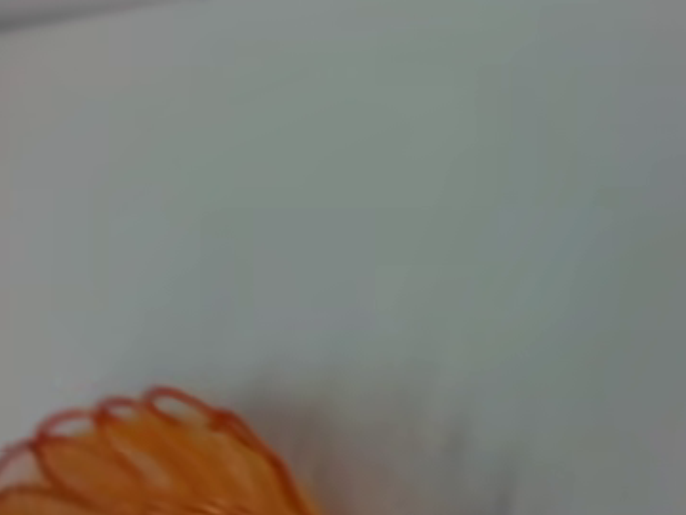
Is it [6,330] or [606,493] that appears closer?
[606,493]

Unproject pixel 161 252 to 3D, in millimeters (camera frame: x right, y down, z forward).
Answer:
(-80, -2, 511)

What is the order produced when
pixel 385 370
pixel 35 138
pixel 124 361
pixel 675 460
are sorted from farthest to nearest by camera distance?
pixel 35 138 > pixel 124 361 > pixel 385 370 > pixel 675 460

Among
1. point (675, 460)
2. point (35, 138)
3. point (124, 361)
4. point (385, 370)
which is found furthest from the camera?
point (35, 138)

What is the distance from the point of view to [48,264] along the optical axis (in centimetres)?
56.1

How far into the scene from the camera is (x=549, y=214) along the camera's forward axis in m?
0.384

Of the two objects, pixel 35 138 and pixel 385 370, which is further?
pixel 35 138

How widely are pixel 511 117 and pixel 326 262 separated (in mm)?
89

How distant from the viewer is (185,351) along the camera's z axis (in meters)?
0.471

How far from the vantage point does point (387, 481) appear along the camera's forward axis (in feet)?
1.242

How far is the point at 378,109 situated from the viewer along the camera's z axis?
0.463m

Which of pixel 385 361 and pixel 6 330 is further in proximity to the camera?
pixel 6 330

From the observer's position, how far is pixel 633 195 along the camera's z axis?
36.7cm

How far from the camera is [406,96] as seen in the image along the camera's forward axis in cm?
45.6

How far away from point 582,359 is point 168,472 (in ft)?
0.520

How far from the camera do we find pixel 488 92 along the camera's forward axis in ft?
1.404

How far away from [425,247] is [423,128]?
0.175ft

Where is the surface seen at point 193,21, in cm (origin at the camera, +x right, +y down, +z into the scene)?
(-7.3, -11.6, 57.8)

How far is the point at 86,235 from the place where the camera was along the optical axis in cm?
55.2

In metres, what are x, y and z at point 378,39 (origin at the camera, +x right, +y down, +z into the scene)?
(0.015, -0.091, 0.483)

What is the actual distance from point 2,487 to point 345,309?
0.602 feet

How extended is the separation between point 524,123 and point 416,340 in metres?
0.087

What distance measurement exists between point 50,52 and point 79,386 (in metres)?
0.231
